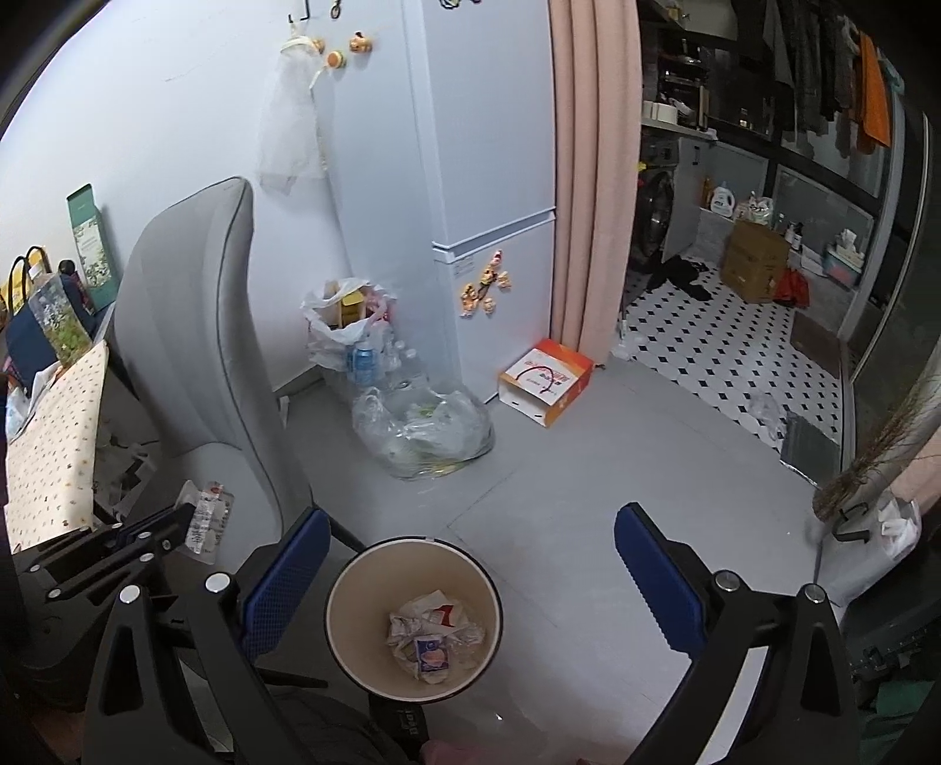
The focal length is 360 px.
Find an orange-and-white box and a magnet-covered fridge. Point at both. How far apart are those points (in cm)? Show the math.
Orange-and-white box: pixel (550, 375), depth ≈ 114.7 cm
Magnet-covered fridge: pixel (439, 123), depth ≈ 55.6 cm
Gap across the image ≈ 56.4 cm
Depth gap = 114.7 - 55.6 = 59.1 cm
Distance = √(gap across the image² + depth gap²) = √(56.4² + 59.1²) = 81.7 cm
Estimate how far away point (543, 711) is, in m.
0.579
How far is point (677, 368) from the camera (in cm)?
129.3
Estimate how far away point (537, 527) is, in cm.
91.1
